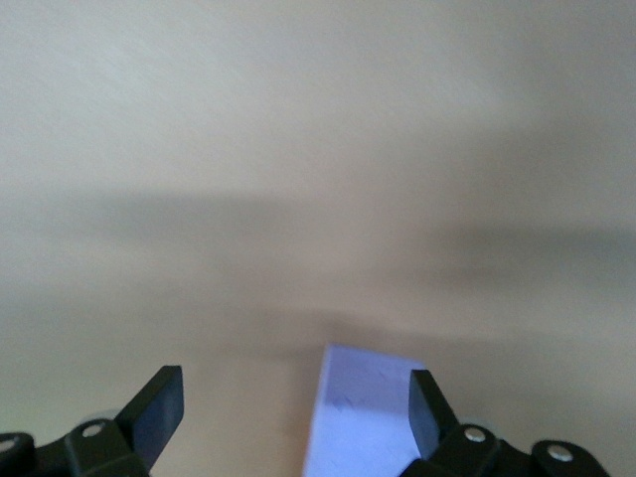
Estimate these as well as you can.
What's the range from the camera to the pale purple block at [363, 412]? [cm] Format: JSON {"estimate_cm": 19.6}
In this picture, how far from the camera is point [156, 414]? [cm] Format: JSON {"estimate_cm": 12.6}
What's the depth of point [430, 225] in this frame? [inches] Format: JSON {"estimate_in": 8.8}
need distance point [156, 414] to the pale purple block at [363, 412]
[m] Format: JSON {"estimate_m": 0.108}
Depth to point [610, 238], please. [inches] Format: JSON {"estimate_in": 8.5}
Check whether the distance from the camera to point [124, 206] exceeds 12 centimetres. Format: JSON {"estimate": true}
